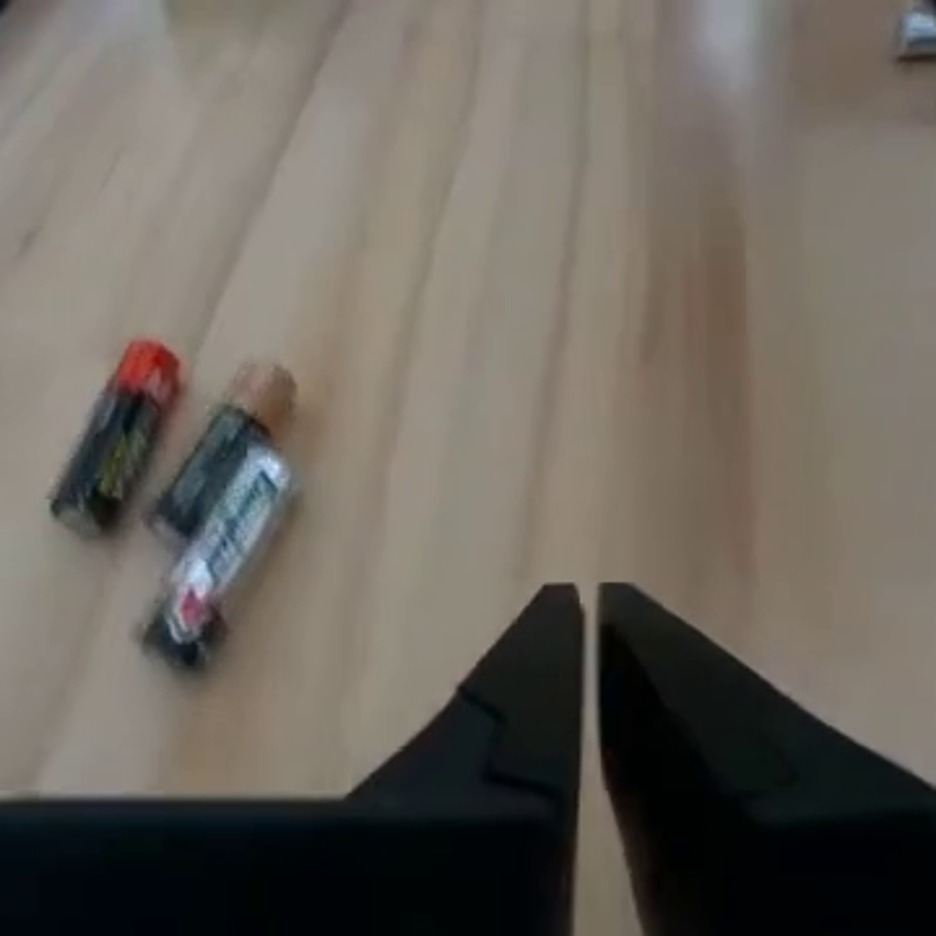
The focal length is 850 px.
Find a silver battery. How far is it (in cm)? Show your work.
Pixel: (188, 625)
Endpoints: (169, 657), (275, 451)
Size in pixels = sqrt((275 - 169)^2 + (657 - 451)^2) = 232 px
Actual size ≈ 5.0 cm
Distance = focal length * actual size / size in pixels = 850 * 5.0 / 232 = 18.3 cm
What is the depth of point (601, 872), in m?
0.154
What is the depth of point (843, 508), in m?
0.195
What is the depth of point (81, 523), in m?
0.189
